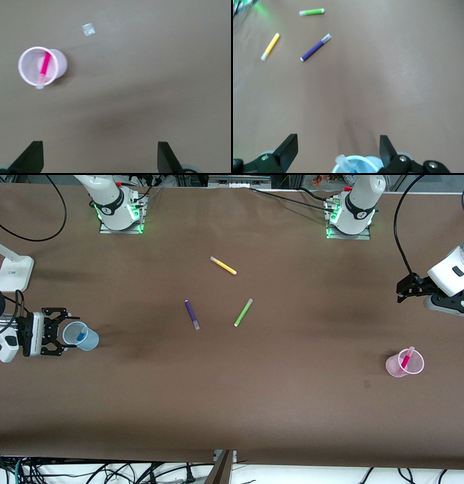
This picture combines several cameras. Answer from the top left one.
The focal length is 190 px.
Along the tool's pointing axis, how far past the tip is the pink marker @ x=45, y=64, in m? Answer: Approx. 0.298 meters.
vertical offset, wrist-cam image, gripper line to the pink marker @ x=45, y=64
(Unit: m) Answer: Up by 0.055 meters.
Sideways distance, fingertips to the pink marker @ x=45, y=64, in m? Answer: Left by 0.150 meters.
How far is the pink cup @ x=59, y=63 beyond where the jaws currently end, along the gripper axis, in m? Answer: Approx. 0.307 meters.
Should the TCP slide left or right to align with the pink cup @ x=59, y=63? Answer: Left.
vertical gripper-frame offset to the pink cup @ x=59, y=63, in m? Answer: Up by 0.058 meters.
